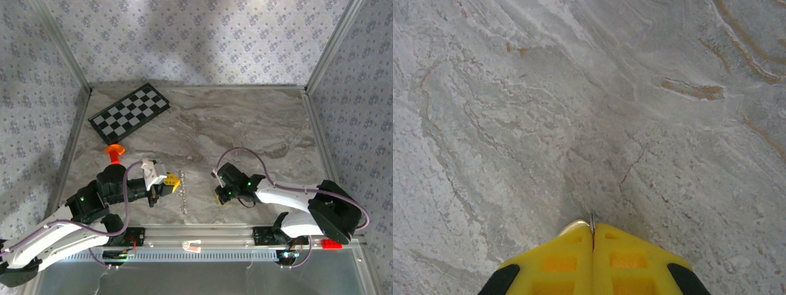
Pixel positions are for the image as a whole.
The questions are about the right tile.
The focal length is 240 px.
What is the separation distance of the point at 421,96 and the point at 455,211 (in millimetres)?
62

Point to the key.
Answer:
(592, 222)

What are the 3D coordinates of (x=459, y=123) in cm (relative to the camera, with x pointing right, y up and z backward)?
(-6.5, 1.2, -11.8)

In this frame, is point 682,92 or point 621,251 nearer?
point 621,251

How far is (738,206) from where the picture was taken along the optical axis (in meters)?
0.092

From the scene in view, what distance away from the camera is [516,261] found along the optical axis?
66 millimetres

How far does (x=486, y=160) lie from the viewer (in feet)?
0.377

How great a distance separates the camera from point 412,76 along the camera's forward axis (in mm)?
124

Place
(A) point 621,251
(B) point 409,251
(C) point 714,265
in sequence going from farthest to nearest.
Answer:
(B) point 409,251 → (C) point 714,265 → (A) point 621,251

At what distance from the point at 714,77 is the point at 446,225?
14.1cm

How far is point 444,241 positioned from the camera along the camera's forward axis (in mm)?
119

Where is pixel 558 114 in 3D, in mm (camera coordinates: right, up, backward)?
(-14, 15, -108)

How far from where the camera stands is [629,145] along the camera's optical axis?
101 millimetres

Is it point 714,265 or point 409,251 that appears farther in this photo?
point 409,251

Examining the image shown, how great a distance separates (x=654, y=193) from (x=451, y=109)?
10.5 centimetres

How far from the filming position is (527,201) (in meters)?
0.110

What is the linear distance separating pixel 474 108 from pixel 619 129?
7.2cm

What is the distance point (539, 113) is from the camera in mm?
110
